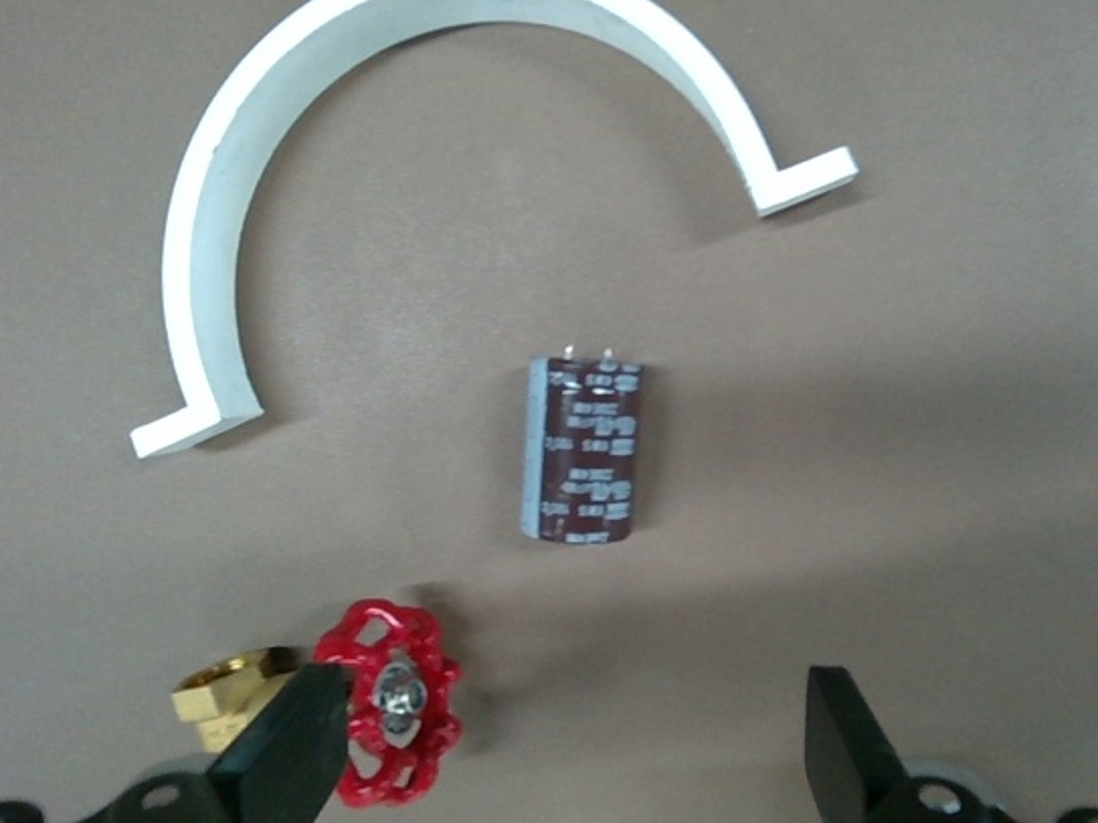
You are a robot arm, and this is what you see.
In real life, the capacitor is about 45 millimeters long.
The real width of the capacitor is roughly 28 millimeters.
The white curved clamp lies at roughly 198 millimeters from the camera.
